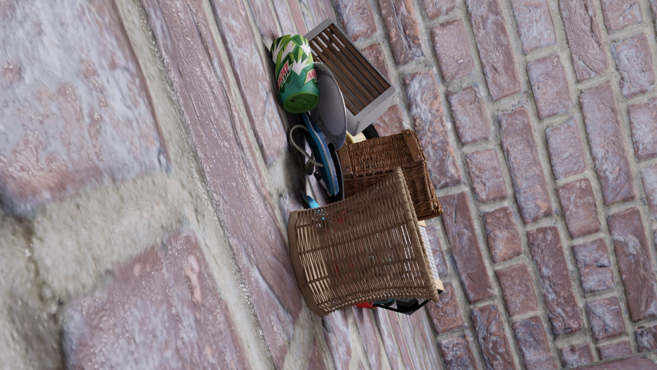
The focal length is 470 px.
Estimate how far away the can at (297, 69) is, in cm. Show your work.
Opposite edges: (287, 34), (303, 112)
True size parallel to the image plane ≈ 16.3 cm
Size in the image = √((303 − 287)² + (112 − 34)²) = 80 px
Depth = focal length × true size ÷ size in the image = 470 × 16.3 ÷ 80 = 95.8 cm
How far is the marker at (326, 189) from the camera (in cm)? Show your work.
Opposite edges: (315, 171), (334, 201)
True size parallel to the image plane ≈ 8.5 cm
Size in the image = √((334 − 315)² + (201 − 171)²) = 36 px
Depth = focal length × true size ÷ size in the image = 470 × 8.5 ÷ 36 = 111.0 cm
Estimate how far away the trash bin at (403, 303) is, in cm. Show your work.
Opposite edges: (424, 221), (375, 306)
True size parallel to the image plane ≈ 27.8 cm
Size in the image = √((424 − 375)² + (306 − 221)²) = 98 px
Depth = focal length × true size ÷ size in the image = 470 × 27.8 ÷ 98 = 133.3 cm
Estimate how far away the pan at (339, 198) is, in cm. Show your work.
Opposite edges: (346, 135), (367, 308)
True size parallel to the image plane ≈ 37.3 cm
Size in the image = √((367 − 346)² + (308 − 135)²) = 174 px
Depth = focal length × true size ÷ size in the image = 470 × 37.3 ÷ 174 = 100.8 cm
